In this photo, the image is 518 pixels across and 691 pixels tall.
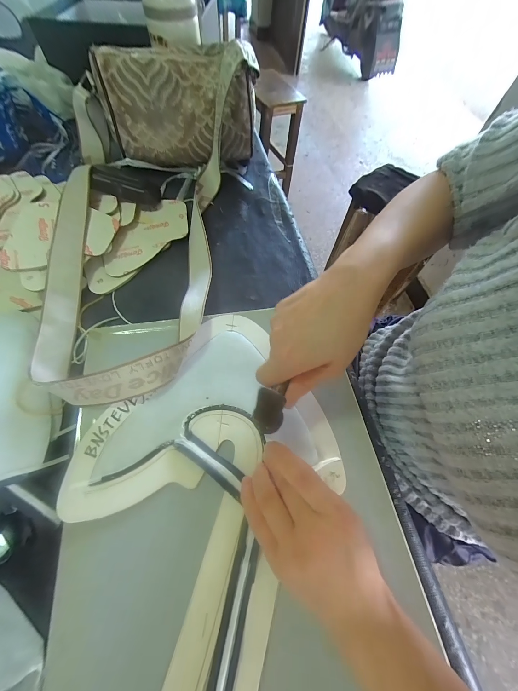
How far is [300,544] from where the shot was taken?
178 mm

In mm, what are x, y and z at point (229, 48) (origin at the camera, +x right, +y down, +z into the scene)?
(-41, -420, 374)

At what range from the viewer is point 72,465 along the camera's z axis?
243 millimetres

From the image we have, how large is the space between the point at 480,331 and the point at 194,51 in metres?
0.545

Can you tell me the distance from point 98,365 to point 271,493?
23.7 centimetres

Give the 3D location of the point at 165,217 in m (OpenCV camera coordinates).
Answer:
(-0.149, -0.205, 0.423)

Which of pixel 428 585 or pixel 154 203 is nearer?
pixel 428 585

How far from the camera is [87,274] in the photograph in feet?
1.212

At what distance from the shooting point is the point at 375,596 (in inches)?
7.19

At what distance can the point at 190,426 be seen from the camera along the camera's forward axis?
263 mm

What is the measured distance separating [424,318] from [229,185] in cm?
41.1

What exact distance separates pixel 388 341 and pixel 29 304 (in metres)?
0.486

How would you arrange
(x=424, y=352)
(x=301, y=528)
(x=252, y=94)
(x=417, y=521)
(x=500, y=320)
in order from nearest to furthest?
(x=500, y=320), (x=301, y=528), (x=424, y=352), (x=417, y=521), (x=252, y=94)

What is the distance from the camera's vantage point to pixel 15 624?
0.668 ft

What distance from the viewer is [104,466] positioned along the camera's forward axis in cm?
24.3

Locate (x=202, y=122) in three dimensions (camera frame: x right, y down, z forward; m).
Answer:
(-0.089, -0.354, 0.419)

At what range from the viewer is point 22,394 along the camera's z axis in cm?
26.8

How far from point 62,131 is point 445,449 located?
2.375ft

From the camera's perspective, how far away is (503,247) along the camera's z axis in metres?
0.176

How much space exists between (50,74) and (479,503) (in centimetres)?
86.5

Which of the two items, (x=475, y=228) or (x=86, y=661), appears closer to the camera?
(x=86, y=661)

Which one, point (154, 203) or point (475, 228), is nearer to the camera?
point (475, 228)

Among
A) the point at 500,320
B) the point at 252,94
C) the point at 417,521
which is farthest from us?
the point at 252,94
